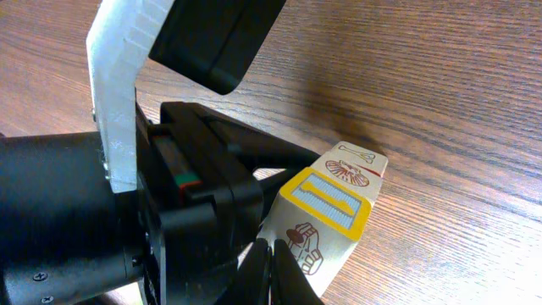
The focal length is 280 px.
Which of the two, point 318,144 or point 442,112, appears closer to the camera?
point 442,112

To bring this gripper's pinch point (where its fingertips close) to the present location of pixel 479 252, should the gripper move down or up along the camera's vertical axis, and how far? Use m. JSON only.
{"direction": "down", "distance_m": 0.021}

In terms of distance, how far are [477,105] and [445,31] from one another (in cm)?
3.9

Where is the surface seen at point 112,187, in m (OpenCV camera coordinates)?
(-0.048, 0.011, 0.085)

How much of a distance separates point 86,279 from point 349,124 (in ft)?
0.47

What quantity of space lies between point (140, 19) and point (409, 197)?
158 millimetres

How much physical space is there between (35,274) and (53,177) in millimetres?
27

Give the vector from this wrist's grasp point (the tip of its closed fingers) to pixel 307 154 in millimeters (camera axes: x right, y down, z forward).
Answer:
(20, -33, 48)

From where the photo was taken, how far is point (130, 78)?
0.07 meters

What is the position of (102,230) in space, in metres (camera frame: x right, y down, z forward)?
(-0.051, 0.024, 0.084)

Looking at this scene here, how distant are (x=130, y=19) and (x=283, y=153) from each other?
0.265 feet

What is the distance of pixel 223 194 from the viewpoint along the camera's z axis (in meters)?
0.07

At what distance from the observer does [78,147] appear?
0.288 ft

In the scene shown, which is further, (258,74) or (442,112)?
(258,74)

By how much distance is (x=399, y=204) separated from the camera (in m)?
0.16

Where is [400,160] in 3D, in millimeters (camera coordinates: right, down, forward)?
(75, 5, 156)

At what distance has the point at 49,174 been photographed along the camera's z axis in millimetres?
79

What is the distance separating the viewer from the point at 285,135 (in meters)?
0.19

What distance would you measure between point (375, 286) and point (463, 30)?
0.16 m

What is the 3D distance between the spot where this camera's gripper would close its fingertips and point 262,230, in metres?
0.008

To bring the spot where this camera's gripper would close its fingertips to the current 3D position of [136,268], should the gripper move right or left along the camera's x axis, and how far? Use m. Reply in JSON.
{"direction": "left", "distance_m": 0.045}

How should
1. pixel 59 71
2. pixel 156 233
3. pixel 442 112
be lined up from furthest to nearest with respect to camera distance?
pixel 59 71 > pixel 442 112 > pixel 156 233

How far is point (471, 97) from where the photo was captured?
13.4cm

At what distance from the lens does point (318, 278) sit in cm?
9.1

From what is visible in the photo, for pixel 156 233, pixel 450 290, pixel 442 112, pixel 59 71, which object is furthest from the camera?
pixel 59 71

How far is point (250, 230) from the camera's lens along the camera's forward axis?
0.269 feet

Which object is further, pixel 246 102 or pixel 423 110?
pixel 246 102
